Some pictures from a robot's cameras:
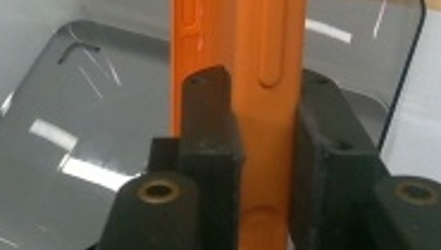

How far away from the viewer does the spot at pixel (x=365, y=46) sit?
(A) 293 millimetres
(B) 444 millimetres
A
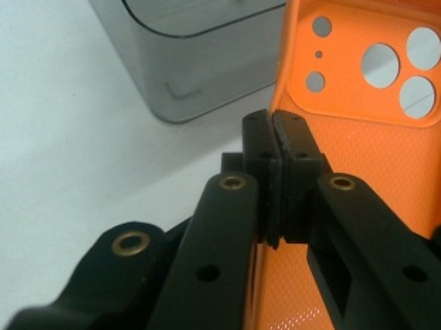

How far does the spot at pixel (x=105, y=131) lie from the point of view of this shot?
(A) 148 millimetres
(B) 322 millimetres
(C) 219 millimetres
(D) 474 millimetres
C
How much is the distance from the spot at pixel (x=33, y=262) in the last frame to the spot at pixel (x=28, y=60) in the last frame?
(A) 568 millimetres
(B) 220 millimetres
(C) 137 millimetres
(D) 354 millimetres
C
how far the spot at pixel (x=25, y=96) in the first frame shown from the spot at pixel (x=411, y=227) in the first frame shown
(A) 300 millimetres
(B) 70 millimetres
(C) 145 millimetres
A
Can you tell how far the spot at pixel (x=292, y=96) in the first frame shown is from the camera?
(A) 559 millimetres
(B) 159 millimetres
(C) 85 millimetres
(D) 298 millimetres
C
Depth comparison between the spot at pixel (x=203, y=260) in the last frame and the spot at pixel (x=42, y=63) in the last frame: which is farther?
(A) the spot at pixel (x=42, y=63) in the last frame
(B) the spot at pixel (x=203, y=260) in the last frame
A
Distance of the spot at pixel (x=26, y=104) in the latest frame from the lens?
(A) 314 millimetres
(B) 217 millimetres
B
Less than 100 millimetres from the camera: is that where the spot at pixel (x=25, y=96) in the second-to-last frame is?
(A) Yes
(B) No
B
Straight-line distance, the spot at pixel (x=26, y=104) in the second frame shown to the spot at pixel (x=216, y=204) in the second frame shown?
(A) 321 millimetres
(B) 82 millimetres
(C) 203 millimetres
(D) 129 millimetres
C
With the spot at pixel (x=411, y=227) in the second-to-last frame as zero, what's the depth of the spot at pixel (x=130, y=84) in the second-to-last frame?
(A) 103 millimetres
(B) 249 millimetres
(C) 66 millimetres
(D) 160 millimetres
B
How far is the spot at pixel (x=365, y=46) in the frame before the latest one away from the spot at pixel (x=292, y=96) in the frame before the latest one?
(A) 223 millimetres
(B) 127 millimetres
A
